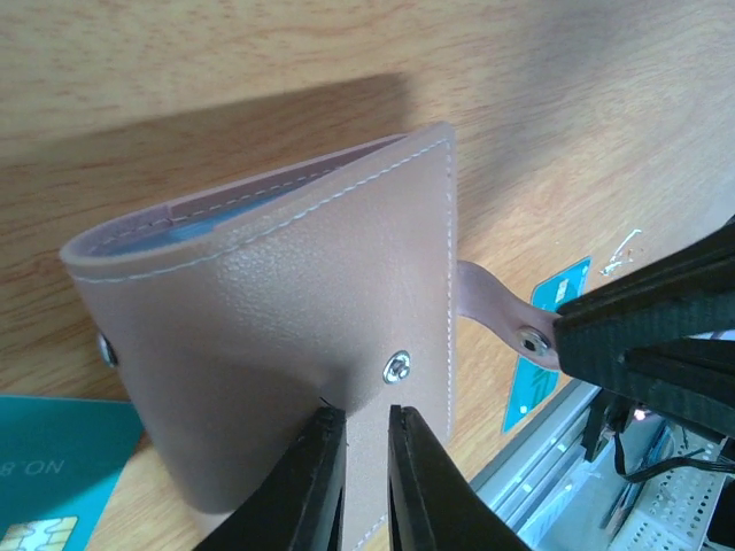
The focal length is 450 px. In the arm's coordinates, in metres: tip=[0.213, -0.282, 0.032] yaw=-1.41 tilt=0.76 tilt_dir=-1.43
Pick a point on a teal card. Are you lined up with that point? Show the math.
Teal card: pixel (534, 383)
Going straight down, the gripper lands at: (347, 415)
Gap right in the image ≈ 0.139 m
Gap up in the image ≈ -0.080 m (measured parallel to the ground, though from here the point appears above the landing spot)
Image right, in the arm's axes = (cos(yaw), sin(yaw)) = (cos(-1.41), sin(-1.41)) = (0.160, -0.987)
Image up, in the arm's axes = (-sin(yaw), cos(yaw)) = (0.987, 0.160)
Move = gap right × image right + gap up × image up = 0.139 × (0.160, -0.987) + (-0.080) × (0.987, 0.160) = (-0.057, -0.150) m
Target = tip + move = (0.213, -0.282) + (-0.057, -0.150) = (0.156, -0.432) m
Distance to move = √((-0.057)² + (-0.150)²) = 0.160 m
Lined up (within 0.02 m)? 0.160 ≥ 0.02, so no
